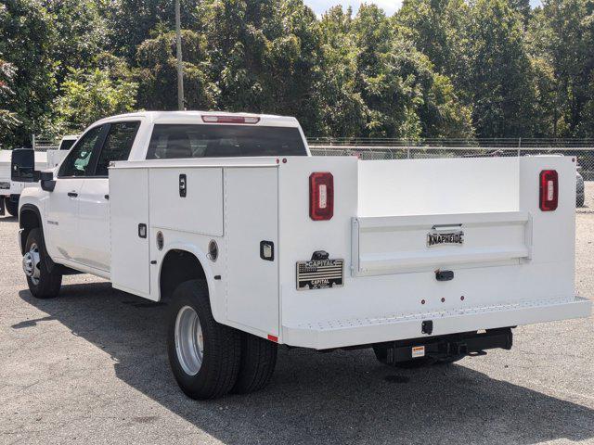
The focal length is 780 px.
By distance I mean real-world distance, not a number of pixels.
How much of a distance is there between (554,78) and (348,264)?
67609 mm

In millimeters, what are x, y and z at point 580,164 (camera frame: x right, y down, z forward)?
(10607, -2170, 29328)

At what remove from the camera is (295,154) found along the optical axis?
26.2ft

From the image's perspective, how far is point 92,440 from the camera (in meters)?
4.94

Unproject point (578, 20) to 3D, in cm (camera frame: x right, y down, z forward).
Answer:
(2380, -1706, 6625)

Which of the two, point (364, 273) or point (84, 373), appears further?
point (84, 373)

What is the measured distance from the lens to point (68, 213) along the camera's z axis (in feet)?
27.1

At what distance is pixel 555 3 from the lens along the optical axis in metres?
69.4

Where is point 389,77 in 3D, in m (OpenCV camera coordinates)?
(5.44, -8.56, 46.19)

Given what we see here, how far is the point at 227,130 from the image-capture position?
25.3 ft

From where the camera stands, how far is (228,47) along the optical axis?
39531mm

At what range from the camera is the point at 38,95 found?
3247cm

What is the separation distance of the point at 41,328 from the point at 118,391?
7.88ft

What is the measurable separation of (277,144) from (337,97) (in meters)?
33.2

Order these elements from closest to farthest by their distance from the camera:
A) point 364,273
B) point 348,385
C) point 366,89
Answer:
point 364,273, point 348,385, point 366,89

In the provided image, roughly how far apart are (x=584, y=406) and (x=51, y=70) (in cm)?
3271

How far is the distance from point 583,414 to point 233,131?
4.13 m

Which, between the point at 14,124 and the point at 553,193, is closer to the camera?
the point at 553,193

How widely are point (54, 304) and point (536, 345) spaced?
5.44 m

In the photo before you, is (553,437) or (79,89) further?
(79,89)

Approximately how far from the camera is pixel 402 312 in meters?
5.07

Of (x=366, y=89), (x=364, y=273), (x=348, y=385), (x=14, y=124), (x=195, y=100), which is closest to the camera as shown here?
(x=364, y=273)

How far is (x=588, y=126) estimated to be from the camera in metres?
65.9
